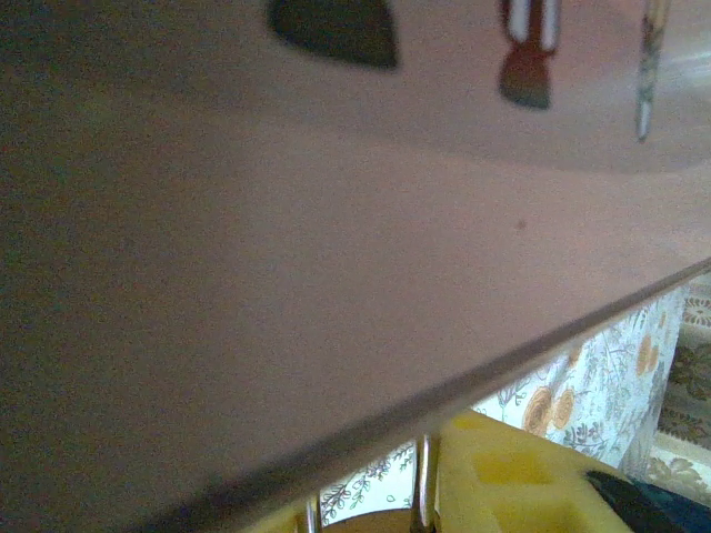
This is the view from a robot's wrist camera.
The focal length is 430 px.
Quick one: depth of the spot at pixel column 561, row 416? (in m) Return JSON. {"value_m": 0.277}
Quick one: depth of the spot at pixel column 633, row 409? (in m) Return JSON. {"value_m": 0.405}
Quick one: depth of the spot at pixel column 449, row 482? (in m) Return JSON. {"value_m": 0.062}
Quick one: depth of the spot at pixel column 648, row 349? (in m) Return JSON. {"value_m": 0.407}
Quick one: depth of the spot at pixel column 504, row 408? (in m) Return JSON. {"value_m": 0.218}
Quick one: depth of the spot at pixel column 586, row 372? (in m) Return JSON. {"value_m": 0.296}
